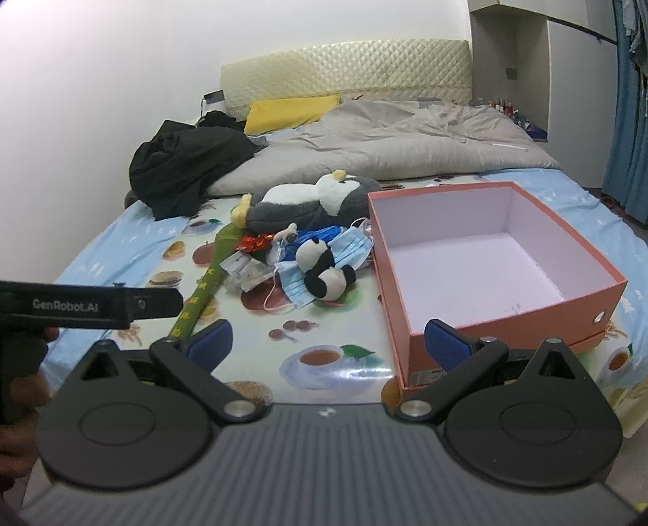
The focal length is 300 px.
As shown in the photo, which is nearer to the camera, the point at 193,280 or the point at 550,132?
the point at 193,280

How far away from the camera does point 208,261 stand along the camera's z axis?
2.094ft

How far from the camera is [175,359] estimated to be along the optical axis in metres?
0.07

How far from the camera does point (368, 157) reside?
837mm

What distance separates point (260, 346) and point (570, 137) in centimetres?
226.8

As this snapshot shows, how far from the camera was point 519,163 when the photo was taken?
2.779 feet

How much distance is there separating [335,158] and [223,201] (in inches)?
14.76

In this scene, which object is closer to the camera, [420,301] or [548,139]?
[420,301]

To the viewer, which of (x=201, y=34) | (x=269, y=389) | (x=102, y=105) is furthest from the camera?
(x=201, y=34)

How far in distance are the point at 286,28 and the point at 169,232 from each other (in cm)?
182.7

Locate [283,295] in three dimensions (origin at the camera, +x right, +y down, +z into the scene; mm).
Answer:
(-78, 78, 509)

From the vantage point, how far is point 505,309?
0.40m

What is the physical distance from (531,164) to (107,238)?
59.04 inches

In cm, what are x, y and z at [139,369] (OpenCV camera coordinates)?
(-5.7, 3.6, 7.2)

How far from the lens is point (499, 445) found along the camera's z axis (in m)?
0.04

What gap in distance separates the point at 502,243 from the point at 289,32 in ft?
6.81

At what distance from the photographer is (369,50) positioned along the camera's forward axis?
1.73 m

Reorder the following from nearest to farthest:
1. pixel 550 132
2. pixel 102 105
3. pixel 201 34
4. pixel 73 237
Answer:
pixel 73 237 < pixel 102 105 < pixel 550 132 < pixel 201 34

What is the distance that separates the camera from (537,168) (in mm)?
848

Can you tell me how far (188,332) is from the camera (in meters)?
0.44

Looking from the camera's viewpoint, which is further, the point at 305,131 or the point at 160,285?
the point at 305,131

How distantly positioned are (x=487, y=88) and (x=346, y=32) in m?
1.11

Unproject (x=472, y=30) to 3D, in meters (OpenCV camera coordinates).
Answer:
(1.019, -1.570, 1.527)
